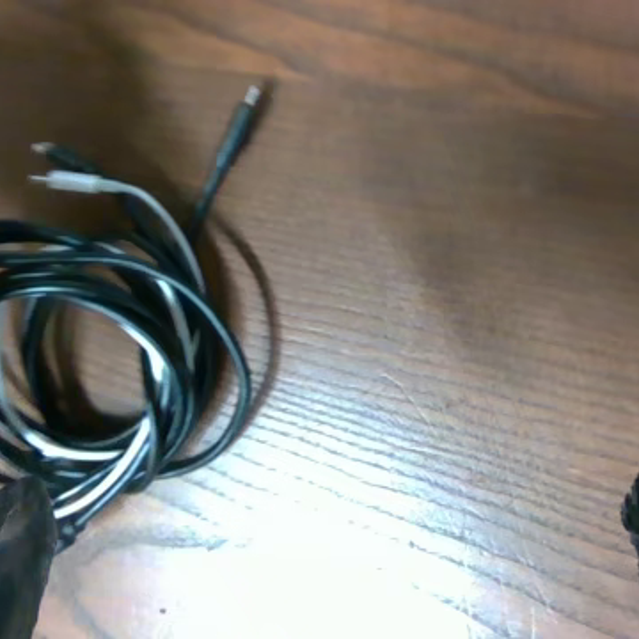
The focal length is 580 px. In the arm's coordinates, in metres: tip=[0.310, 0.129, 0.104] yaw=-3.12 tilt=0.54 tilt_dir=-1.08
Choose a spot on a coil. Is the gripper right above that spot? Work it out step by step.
Coil: pixel (63, 354)
Spot straight below the gripper: (410, 429)
Error right in the picture ~ -0.149 m
Error up in the picture ~ 0.025 m
Picture right, in the arm's axes = (cos(yaw), sin(yaw)) = (cos(-3.12), sin(-3.12)) = (-1.000, -0.022)
Picture up, in the arm's axes = (-sin(yaw), cos(yaw)) = (0.022, -1.000)
Move = error right * picture right + error up * picture up = -0.149 * (-1.000, -0.022) + 0.025 * (0.022, -1.000) = (0.150, -0.022) m
Goal = tip + move = (0.310, 0.129) + (0.150, -0.022) = (0.460, 0.107) m
Length of the move = sqrt(0.150**2 + (-0.022)**2) = 0.152 m
Lined up (within 0.02 m)? 0.152 >= 0.02, so no
